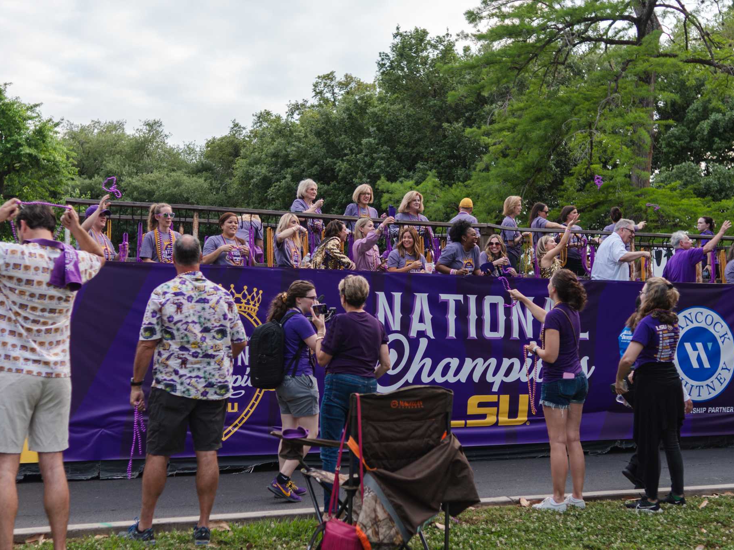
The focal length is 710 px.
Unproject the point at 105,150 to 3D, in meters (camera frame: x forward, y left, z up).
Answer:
(55.28, 20.53, 9.81)

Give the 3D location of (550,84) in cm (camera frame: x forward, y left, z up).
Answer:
(1978, -512, 532)

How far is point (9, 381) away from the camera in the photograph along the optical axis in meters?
3.88

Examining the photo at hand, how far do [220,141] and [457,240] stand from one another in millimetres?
46017

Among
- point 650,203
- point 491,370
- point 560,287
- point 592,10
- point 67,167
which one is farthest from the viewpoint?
point 67,167

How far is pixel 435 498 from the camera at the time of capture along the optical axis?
413 cm

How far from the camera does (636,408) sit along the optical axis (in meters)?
6.13

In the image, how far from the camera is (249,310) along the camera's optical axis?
24.4ft

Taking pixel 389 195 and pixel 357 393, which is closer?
pixel 357 393

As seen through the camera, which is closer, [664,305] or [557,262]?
[664,305]

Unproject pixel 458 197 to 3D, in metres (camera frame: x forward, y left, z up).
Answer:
(21.86, -2.83, 2.39)

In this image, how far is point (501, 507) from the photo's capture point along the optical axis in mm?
5823

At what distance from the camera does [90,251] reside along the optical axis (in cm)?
448

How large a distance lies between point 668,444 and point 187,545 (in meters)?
3.99

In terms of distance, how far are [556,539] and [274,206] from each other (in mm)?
31609

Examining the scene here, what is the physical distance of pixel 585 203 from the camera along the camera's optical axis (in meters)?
18.4

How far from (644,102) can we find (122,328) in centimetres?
1651

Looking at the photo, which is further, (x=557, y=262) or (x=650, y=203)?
(x=650, y=203)

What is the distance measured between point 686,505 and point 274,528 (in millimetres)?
3548

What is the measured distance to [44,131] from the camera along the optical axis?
40152mm

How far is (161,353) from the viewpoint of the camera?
4.65 meters

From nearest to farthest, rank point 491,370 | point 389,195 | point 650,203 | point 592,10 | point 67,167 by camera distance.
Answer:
point 491,370 < point 650,203 < point 592,10 < point 389,195 < point 67,167

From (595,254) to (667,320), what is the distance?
4171 millimetres
